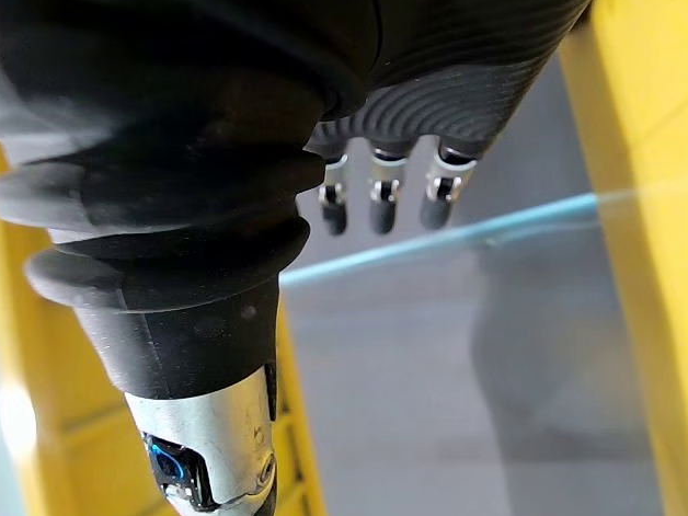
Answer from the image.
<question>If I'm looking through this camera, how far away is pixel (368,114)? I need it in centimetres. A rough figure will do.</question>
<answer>9 centimetres</answer>
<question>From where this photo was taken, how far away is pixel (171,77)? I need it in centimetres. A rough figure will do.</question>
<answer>4 centimetres</answer>
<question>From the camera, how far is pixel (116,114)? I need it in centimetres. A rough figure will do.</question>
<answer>4 centimetres</answer>
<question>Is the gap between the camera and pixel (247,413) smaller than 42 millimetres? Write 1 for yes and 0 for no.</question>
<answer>0</answer>
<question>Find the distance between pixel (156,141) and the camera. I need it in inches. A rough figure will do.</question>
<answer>2 inches</answer>
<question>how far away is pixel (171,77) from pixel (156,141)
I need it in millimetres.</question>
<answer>9 millimetres</answer>
